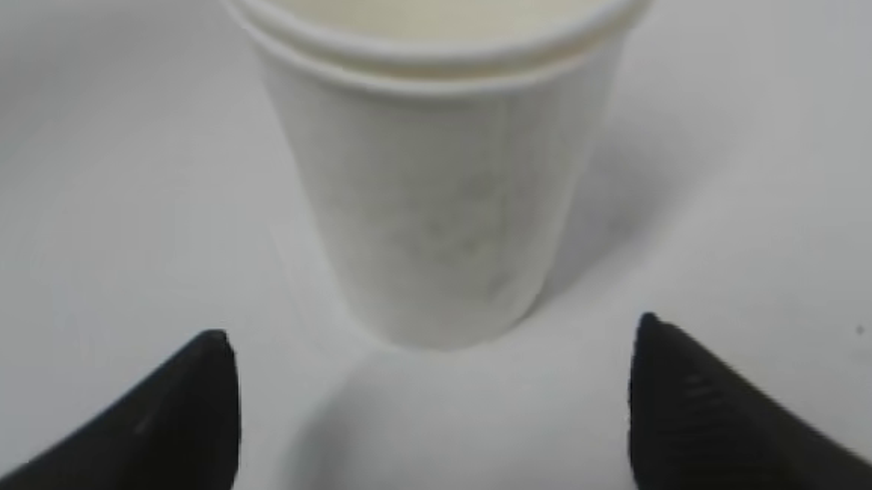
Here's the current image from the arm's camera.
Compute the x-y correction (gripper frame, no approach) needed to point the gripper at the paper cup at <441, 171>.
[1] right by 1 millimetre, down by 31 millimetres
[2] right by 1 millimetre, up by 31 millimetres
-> 2
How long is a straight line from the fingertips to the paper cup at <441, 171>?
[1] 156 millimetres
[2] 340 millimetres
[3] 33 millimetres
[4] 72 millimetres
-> 3
